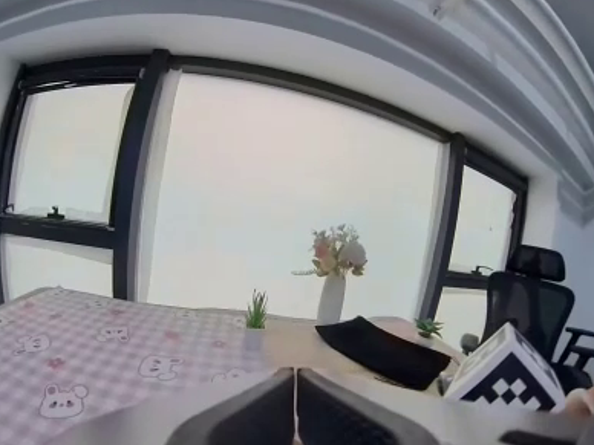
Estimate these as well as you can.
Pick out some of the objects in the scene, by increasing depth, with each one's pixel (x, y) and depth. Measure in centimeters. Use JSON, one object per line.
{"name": "black cloth", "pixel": [412, 366], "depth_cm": 52.0}
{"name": "small green potted plant", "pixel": [256, 315], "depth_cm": 56.6}
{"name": "small green potted plant", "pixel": [427, 328], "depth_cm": 64.7}
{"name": "white flower vase", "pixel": [329, 309], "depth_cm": 68.9}

